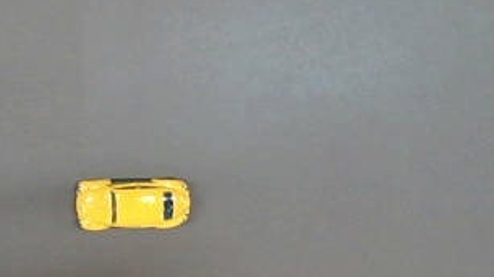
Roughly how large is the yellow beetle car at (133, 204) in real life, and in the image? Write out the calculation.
True size ≈ 10.2 cm
Endpoints: (76, 204), (190, 204)
Apparent size = 190 - 76 = 114 px
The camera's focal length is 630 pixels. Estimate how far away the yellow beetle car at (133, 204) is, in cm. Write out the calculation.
Distance from the camera = focal length · true size / apparent size = 630 · 10.2 / 114 = 56.4 cm
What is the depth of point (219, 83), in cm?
58.6
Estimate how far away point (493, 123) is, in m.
0.592
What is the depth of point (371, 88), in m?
0.587
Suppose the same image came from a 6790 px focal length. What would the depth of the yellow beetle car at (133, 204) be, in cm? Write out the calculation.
Distance from the camera = focal length · true size / apparent size = 6790 · 10.2 / 114 = 607.5 cm
